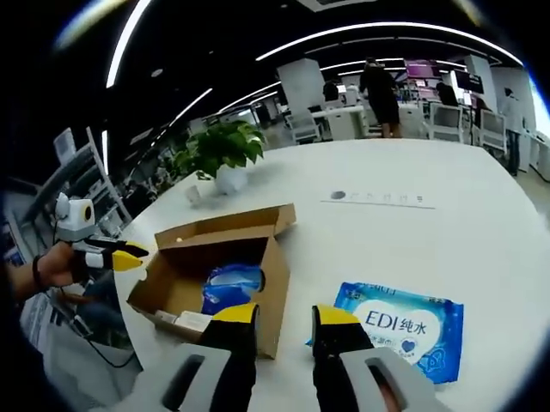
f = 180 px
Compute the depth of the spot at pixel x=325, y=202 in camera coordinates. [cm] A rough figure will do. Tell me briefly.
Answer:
Somewhere near 45 cm.
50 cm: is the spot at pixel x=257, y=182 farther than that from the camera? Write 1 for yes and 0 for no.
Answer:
1
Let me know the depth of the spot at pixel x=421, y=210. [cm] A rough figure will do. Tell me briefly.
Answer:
About 31 cm from the camera.
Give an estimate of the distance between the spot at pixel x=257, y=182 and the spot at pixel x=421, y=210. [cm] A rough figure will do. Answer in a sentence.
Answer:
They're about 60 cm apart.
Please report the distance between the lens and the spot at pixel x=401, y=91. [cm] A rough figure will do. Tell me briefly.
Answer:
278 cm from the camera.
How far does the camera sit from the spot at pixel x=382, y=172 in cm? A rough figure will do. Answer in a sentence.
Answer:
The camera is 49 cm from the spot at pixel x=382, y=172.
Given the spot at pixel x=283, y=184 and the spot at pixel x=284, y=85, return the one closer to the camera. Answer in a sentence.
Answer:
That's the spot at pixel x=283, y=184.
